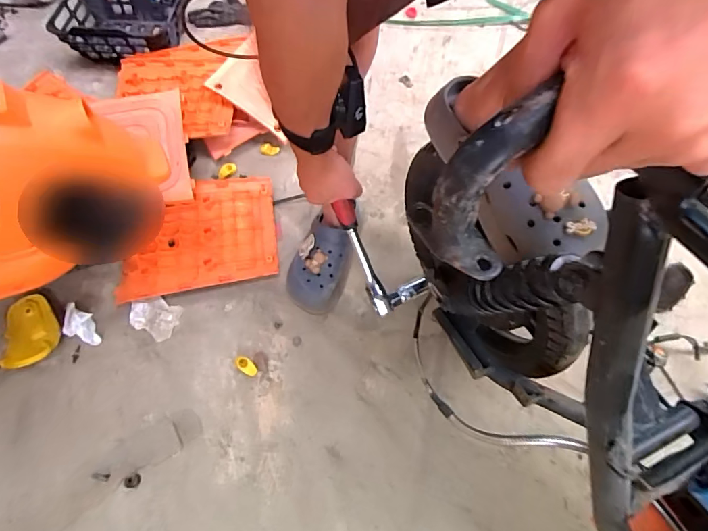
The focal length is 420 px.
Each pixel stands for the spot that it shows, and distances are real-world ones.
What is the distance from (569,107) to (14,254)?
0.729 meters

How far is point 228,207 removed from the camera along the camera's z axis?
0.913 metres

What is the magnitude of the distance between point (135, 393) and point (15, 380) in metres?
0.231

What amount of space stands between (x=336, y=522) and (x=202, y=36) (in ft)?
4.238

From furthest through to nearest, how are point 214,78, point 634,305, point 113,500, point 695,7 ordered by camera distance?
point 214,78 > point 113,500 > point 634,305 > point 695,7

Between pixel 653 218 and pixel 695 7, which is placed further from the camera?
pixel 653 218

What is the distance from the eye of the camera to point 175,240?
2.866ft

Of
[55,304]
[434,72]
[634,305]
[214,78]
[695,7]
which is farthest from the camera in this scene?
[434,72]

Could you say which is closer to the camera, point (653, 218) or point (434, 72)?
point (653, 218)

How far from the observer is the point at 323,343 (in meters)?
0.790

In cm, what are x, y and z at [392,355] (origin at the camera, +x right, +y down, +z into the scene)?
(7.2, 17.1, 79.8)

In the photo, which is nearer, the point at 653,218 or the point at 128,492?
the point at 653,218

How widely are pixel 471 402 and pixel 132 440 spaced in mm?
598

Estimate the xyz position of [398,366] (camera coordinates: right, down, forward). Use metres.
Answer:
(0.082, 0.189, 0.783)

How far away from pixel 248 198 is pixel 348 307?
1.102 feet

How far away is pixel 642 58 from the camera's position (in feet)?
0.431

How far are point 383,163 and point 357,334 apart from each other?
0.425m

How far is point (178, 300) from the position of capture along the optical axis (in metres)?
0.827

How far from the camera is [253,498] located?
66.9cm

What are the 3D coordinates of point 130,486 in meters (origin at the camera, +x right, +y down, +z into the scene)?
(-0.368, 0.361, 0.668)

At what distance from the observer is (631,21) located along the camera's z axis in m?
0.136

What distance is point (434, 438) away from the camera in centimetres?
71.3

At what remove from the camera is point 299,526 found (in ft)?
2.122
